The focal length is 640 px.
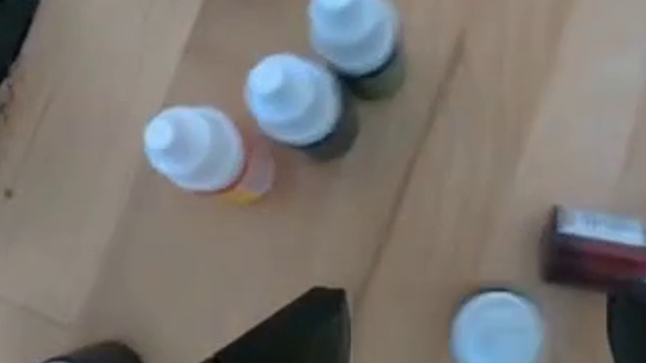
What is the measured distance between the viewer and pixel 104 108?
0.598 ft

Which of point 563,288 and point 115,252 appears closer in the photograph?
point 563,288

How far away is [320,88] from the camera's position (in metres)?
0.132

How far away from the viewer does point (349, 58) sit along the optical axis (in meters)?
0.135

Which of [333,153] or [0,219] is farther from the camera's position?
[0,219]

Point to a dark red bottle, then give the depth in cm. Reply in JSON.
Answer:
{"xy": [631, 252], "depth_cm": 13.2}

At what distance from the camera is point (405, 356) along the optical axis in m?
0.159

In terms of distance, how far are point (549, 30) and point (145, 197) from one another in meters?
0.114

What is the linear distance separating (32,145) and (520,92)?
131 millimetres

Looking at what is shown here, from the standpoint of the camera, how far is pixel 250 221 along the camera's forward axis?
0.560 ft

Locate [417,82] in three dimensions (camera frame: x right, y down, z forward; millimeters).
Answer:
(25, -26, 164)

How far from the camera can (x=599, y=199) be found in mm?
152

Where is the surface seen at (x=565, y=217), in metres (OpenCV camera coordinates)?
(0.055, 0.008, 0.138)

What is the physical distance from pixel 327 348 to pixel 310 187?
83 millimetres

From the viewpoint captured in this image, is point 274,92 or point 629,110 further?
point 629,110

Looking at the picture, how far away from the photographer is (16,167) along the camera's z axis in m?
0.186

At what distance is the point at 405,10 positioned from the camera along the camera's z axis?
0.547ft

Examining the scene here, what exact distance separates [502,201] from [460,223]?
0.039ft
